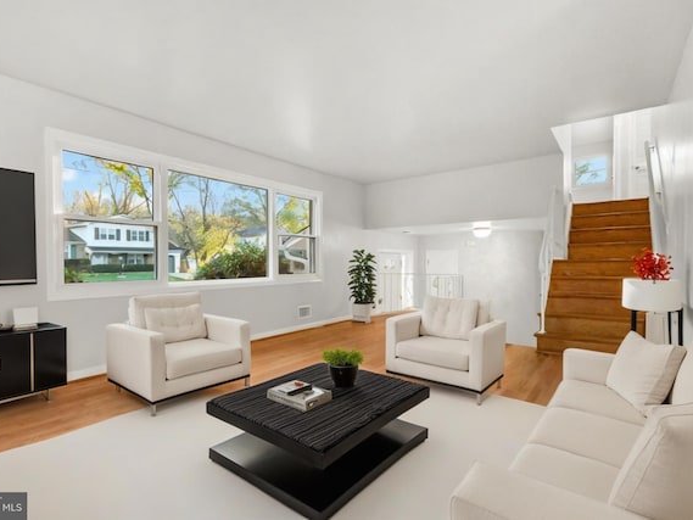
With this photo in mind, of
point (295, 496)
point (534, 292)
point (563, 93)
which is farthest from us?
point (534, 292)

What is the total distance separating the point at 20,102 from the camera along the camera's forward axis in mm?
3393

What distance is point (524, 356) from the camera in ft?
15.5

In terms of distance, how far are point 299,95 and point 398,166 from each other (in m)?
3.15

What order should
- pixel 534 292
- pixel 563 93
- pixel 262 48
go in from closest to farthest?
1. pixel 262 48
2. pixel 563 93
3. pixel 534 292

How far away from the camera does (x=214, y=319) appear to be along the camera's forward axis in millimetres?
3720

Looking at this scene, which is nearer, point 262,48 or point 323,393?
point 323,393

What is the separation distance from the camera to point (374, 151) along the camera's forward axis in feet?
18.7

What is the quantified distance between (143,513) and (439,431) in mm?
1868

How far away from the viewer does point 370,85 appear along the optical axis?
140 inches

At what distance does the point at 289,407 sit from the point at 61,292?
9.49ft

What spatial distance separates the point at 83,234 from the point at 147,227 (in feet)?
2.27

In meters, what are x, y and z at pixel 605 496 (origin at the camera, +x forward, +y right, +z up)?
(1.32, 0.87, -0.79)

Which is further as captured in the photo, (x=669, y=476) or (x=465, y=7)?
(x=465, y=7)

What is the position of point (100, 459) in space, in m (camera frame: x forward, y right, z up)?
(2.27, -1.49, -1.21)

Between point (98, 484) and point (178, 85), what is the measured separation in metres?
3.22

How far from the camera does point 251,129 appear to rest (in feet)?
15.4

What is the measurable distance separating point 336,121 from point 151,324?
2.95 metres

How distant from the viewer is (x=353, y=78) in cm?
341

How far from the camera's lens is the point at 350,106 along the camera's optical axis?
4047 mm

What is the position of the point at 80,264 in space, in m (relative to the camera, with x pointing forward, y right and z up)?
(3.87, -2.75, -0.05)

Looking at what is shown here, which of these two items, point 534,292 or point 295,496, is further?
point 534,292

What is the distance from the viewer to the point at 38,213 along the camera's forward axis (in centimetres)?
349
